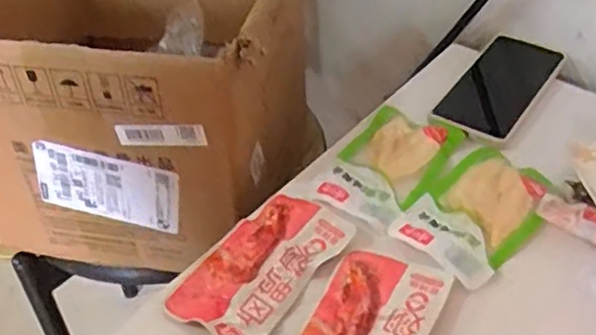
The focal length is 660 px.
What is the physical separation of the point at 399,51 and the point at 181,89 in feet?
1.20

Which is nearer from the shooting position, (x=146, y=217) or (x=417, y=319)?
(x=417, y=319)

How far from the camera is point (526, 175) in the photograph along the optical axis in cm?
51.9

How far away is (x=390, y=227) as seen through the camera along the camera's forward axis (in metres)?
0.49

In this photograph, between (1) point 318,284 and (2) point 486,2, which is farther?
(2) point 486,2

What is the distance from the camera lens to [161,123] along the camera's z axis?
1.646ft

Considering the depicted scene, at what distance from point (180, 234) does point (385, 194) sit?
7.39 inches

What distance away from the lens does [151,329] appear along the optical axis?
1.417 ft

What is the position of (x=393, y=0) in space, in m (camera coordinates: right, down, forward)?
(0.108, -0.189, 0.739)

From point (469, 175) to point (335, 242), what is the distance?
0.12 meters

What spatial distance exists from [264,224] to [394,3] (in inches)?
14.23

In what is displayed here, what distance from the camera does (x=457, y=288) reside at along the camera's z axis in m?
0.45

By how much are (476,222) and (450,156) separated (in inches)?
3.09

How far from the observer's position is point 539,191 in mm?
508

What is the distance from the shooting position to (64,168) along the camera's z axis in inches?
21.77

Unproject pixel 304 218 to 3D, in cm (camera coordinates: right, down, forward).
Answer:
(0.5, 3.9, 49.4)

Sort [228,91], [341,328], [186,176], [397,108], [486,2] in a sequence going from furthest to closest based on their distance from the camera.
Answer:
[486,2] > [397,108] > [186,176] > [228,91] > [341,328]

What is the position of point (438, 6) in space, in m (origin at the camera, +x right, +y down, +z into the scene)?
(0.155, -0.179, 0.727)

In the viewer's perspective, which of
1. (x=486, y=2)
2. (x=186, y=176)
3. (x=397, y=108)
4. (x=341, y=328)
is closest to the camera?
(x=341, y=328)

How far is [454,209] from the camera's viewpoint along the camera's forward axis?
0.50 metres

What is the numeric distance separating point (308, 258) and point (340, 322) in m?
0.06

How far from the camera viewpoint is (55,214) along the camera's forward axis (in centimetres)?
59.4
